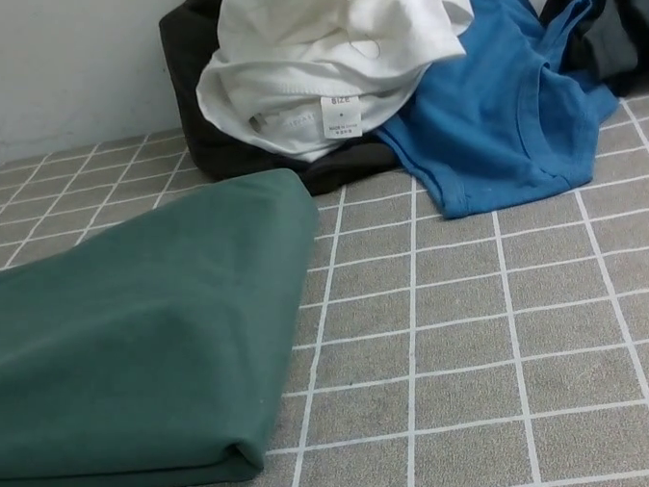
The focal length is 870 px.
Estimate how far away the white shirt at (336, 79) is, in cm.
61.7
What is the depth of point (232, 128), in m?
0.615
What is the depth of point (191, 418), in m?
0.373
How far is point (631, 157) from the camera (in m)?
0.522
